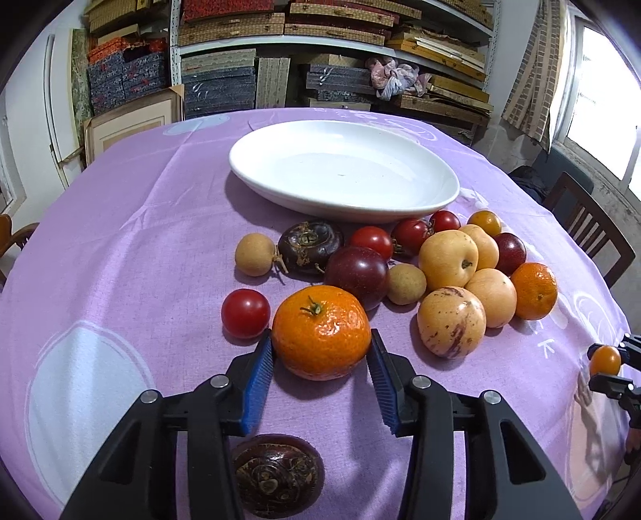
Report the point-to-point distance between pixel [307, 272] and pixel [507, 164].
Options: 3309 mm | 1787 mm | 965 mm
1787 mm
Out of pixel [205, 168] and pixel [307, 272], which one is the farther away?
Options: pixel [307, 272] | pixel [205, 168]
pixel [205, 168]
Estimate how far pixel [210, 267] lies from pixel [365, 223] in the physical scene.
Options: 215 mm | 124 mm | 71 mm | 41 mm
124 mm
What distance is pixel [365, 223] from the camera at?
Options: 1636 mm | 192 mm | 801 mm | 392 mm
192 mm
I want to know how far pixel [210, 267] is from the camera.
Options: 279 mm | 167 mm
167 mm
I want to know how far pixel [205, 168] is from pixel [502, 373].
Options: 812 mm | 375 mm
375 mm
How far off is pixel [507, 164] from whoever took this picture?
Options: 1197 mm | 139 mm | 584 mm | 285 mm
1197 mm
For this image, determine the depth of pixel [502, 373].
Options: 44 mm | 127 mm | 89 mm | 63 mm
127 mm
